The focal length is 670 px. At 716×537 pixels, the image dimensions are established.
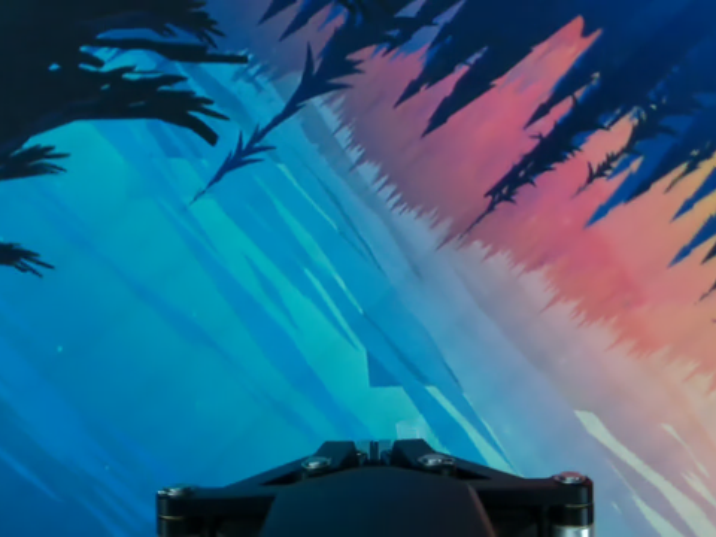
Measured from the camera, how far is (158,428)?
0.360m

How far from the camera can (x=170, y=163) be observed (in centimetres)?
35.4

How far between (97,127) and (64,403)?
0.477 ft

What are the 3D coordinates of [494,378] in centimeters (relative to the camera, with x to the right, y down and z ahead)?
(7.3, 5.8, 35.6)

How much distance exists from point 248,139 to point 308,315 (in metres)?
0.097

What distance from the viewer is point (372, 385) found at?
0.357 metres

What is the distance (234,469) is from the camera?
36.0 centimetres

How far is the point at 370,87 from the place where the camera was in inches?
13.79

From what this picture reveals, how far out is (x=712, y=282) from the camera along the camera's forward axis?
35.1 cm

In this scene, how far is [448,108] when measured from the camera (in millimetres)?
350

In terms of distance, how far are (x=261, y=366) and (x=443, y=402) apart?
0.099 m

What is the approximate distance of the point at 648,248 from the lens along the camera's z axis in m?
0.351

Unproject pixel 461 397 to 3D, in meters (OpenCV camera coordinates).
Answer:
(0.055, 0.069, 0.357)

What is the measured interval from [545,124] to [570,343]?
0.380ft

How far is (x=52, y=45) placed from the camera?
0.353m

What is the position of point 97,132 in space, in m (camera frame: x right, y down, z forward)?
(-0.134, -0.070, 0.354)

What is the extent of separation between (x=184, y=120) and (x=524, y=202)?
0.596ft

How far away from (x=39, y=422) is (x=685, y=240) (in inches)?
13.92
